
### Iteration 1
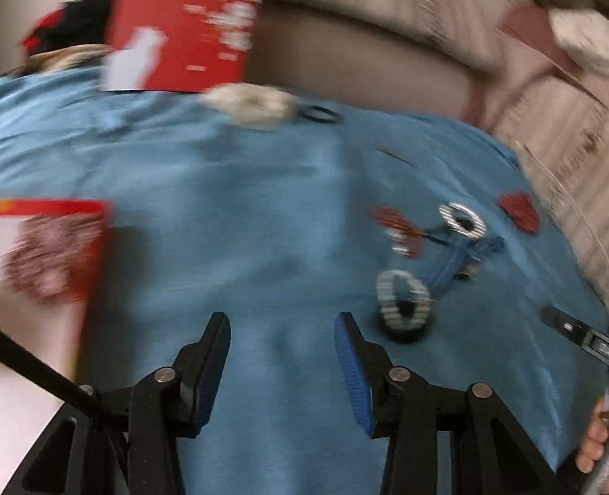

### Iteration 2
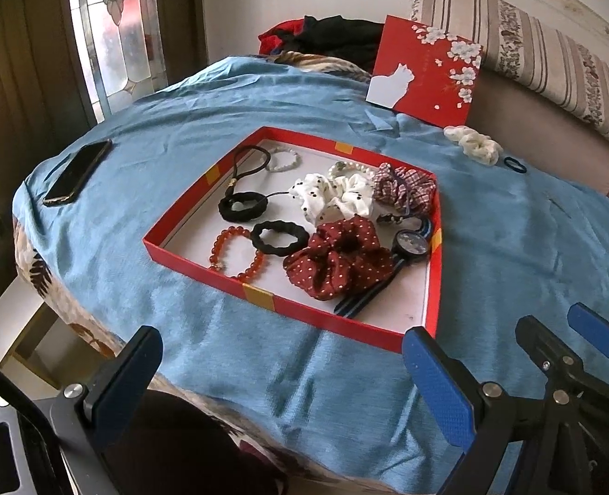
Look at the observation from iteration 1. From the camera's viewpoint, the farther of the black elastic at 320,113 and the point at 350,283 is the black elastic at 320,113.
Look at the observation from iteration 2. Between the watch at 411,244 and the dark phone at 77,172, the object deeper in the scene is the dark phone.
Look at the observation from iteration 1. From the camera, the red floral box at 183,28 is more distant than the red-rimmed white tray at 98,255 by 15.4 cm.
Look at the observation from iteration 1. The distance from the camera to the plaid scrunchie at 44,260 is 13.7 cm.
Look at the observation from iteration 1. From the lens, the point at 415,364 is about 20.6 cm away.
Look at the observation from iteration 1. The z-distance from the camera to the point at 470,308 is 26.0 cm.
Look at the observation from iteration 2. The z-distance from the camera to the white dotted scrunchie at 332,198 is 29.0 cm.
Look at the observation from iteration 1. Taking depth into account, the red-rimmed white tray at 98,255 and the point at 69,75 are 46.7 cm apart.
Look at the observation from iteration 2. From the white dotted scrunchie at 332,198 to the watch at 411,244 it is 9.5 cm.
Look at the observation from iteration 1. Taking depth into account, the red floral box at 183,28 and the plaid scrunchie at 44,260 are 39.7 cm apart.
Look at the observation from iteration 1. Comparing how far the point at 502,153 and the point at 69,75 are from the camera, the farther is the point at 502,153.
